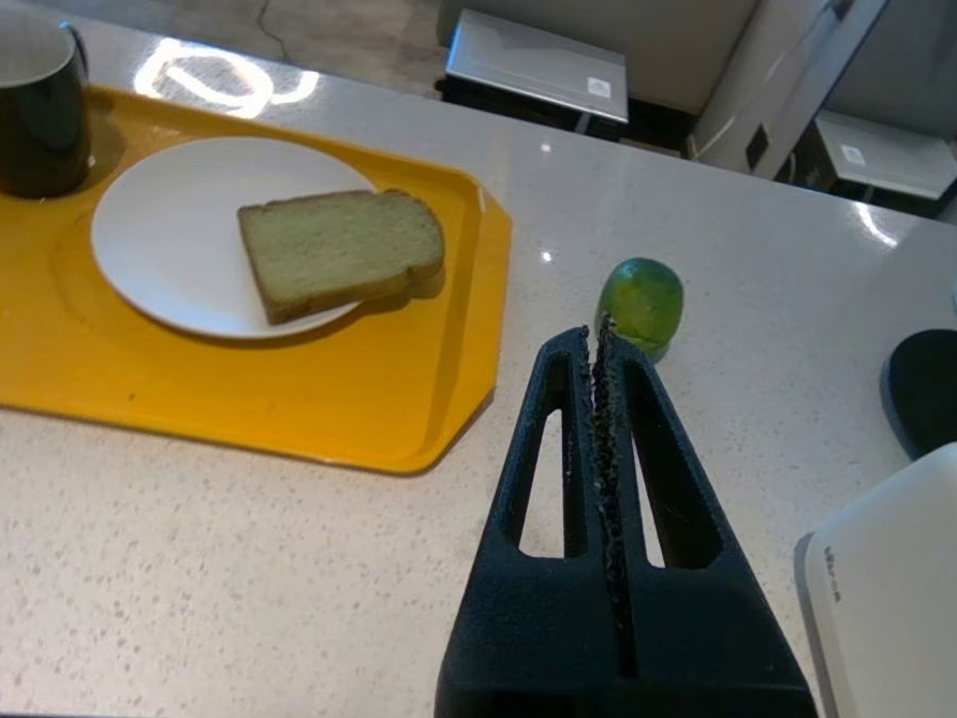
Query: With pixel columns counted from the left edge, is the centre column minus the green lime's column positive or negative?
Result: negative
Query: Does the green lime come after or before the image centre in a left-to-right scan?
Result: after
